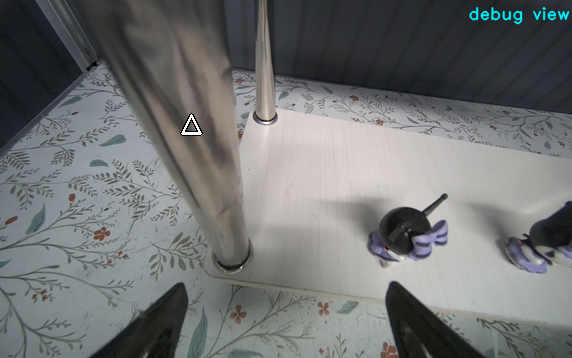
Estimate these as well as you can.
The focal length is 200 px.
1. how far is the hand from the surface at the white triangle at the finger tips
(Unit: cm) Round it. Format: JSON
{"result_cm": 8}
